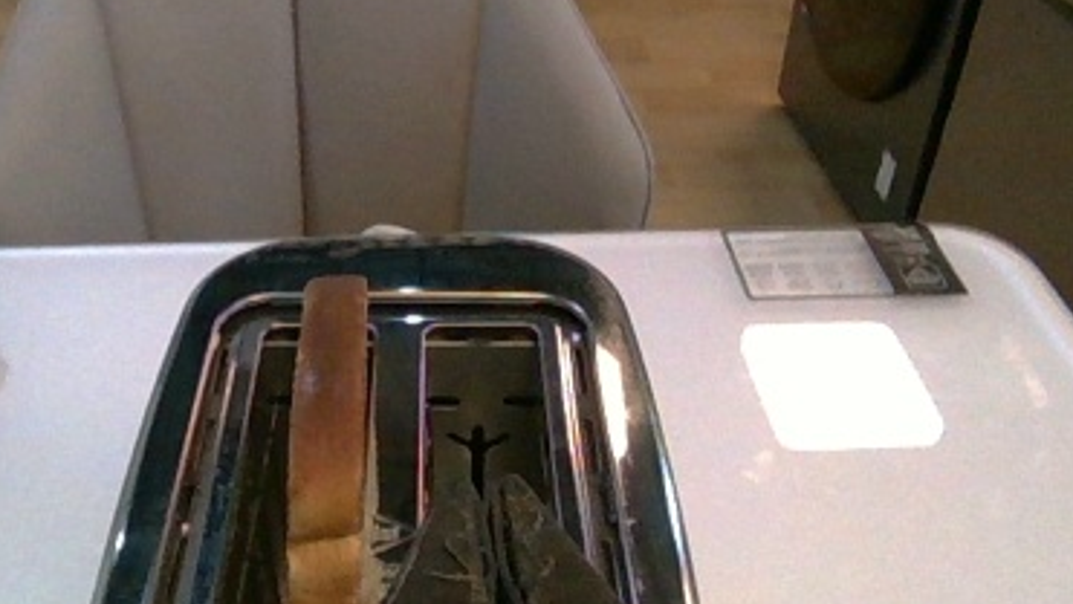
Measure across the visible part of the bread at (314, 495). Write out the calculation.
Real size ≈ 1.9 cm
Opposite edges: (286, 494), (364, 497)
Size in the image = √((364 − 286)² + (497 − 494)²) = 78 px
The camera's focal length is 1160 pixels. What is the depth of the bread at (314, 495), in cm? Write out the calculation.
Distance = focal length × real size / size in the image = 1160 × 1.9 / 78 = 28.3 cm
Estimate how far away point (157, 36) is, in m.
0.85
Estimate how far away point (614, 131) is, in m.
0.82
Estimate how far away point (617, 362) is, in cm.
35.9
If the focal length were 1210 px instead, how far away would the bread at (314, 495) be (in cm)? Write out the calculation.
Distance = focal length × real size / size in the image = 1210 × 1.9 / 78 = 29.5 cm
